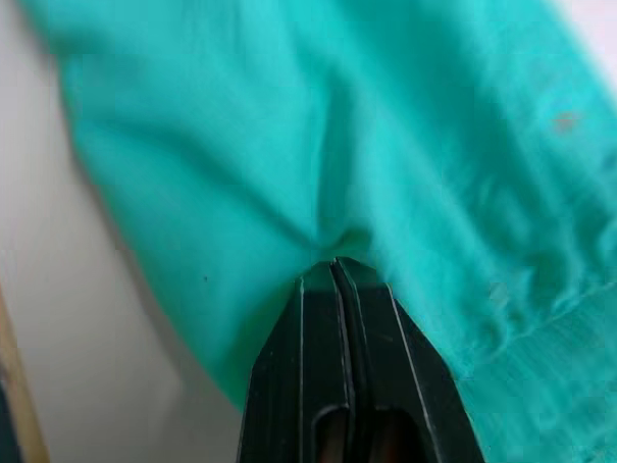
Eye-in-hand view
Q1. Quick one: depth of point <464, 209>?
A. 0.11 m
B. 0.17 m
C. 0.26 m
D. 0.07 m
A1. A

Q2. Quick one: depth of point <363, 312>?
A. 0.02 m
B. 0.04 m
C. 0.07 m
D. 0.12 m
A2. C

Q3. Quick one: depth of point <389, 139>?
A. 0.03 m
B. 0.06 m
C. 0.02 m
D. 0.11 m
A3. D

Q4. Quick one: depth of point <589, 313>?
A. 0.53 m
B. 0.11 m
C. 0.24 m
A4. B

